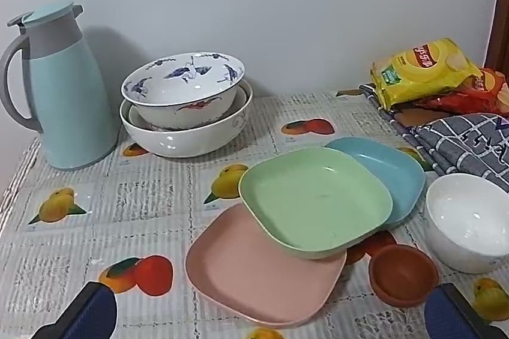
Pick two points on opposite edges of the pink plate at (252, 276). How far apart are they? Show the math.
Physical span: about 14.2 cm
Edge pixels: (196, 239), (327, 299)
Apparent span = sqrt((327 - 196)^2 + (299 - 239)^2) = 144 px
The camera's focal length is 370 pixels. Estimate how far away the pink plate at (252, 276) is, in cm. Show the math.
Depth = focal length * physical span / apparent span = 370 * 14.2 / 144 = 36.5 cm
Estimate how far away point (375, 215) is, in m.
0.37
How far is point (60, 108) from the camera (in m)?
0.44
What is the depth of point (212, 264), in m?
0.36
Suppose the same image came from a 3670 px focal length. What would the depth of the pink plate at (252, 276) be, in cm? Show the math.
Depth = focal length * physical span / apparent span = 3670 * 14.2 / 144 = 361.9 cm
